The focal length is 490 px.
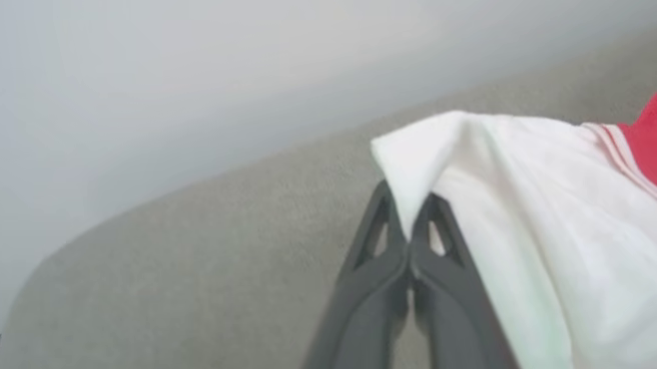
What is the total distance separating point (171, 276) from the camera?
0.397 m

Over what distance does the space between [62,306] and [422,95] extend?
376 mm

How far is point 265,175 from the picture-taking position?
427mm

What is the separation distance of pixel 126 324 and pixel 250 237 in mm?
100

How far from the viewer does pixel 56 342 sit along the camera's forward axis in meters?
0.401

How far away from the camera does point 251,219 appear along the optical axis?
0.404 meters

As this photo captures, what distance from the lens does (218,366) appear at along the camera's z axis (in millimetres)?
345

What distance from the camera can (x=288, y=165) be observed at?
1.397 ft

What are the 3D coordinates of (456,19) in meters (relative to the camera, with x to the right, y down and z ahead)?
(0.126, -0.164, 0.461)

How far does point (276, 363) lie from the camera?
33.2 centimetres

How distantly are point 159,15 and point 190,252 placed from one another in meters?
0.198

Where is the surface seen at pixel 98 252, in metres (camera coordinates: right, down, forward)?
(-0.180, 0.052, 0.437)

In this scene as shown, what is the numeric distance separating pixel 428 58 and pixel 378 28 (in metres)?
0.071

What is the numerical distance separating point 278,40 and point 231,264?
0.678ft

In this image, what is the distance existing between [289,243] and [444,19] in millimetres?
261

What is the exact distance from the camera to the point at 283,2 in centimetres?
42.7

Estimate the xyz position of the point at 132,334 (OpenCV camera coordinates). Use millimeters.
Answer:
(-132, 101, 382)

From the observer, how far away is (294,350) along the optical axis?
1.089ft
